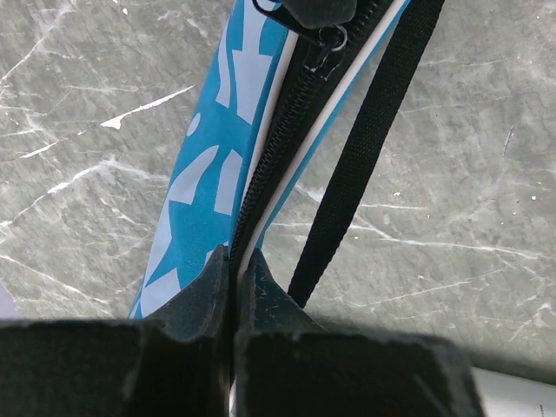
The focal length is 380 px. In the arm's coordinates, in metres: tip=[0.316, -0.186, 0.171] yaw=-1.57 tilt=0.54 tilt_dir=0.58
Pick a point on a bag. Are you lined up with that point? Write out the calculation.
Bag: at (283, 71)
Going straight down, the gripper lands at: (318, 147)
Error right in the picture ≈ 0.019 m, ignoring height (the point only appears left of the landing spot because of the viewpoint)
Error up in the picture ≈ 0.071 m
Picture right, in the arm's axes = (cos(yaw), sin(yaw)) = (cos(-1.57), sin(-1.57)) = (0.001, -1.000)
Picture up, in the arm's axes = (-sin(yaw), cos(yaw)) = (1.000, 0.001)
Move = error right × picture right + error up × picture up = 0.019 × (0.001, -1.000) + 0.071 × (1.000, 0.001) = (0.071, -0.019) m
Target = tip + move = (0.316, -0.186) + (0.071, -0.019) = (0.387, -0.205) m
Length of the move = √(0.071² + (-0.019)²) = 0.073 m
Lined up (within 0.02 m)? 0.073 ≥ 0.02, so no
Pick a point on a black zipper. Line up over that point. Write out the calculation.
Black zipper: at (325, 56)
Going straight down, the gripper lands at: (318, 147)
Error right in the picture ≈ 0.029 m
Error up in the picture ≈ 0.075 m
Picture right, in the arm's axes = (cos(yaw), sin(yaw)) = (cos(-1.57), sin(-1.57)) = (0.001, -1.000)
Picture up, in the arm's axes = (-sin(yaw), cos(yaw)) = (1.000, 0.001)
Move = error right × picture right + error up × picture up = 0.029 × (0.001, -1.000) + 0.075 × (1.000, 0.001) = (0.075, -0.029) m
Target = tip + move = (0.316, -0.186) + (0.075, -0.029) = (0.391, -0.215) m
Length of the move = √(0.075² + (-0.029)²) = 0.080 m
Lined up already (within 0.02 m)? 0.080 ≥ 0.02, so no
